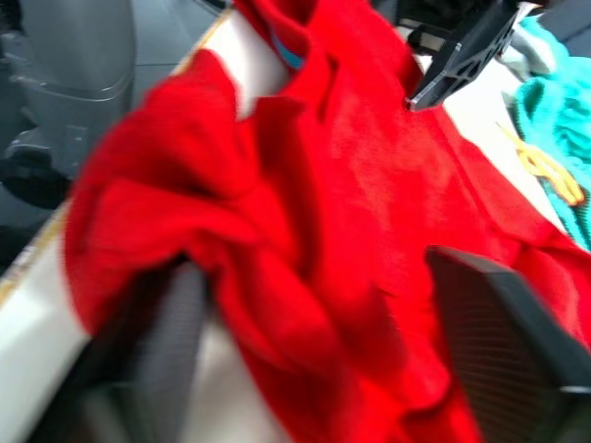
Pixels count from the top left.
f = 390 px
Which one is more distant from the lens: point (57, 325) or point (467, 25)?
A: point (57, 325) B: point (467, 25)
B
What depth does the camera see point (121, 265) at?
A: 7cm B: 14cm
A
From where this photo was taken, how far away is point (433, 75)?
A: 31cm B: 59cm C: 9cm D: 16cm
D
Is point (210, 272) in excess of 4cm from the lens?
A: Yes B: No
A
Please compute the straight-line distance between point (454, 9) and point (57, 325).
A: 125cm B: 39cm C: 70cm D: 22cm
D
